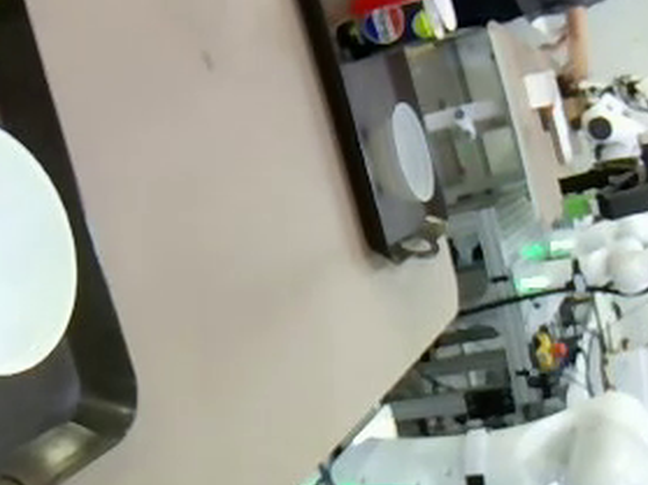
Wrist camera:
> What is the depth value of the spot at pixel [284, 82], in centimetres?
82.0 centimetres.
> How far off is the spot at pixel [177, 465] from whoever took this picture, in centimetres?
52.2 centimetres.
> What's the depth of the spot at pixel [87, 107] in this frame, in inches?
20.4 inches.
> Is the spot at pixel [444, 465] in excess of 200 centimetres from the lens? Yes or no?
No.
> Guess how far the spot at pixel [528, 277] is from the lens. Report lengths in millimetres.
2712 millimetres.
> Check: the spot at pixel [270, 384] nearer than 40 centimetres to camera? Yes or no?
No.
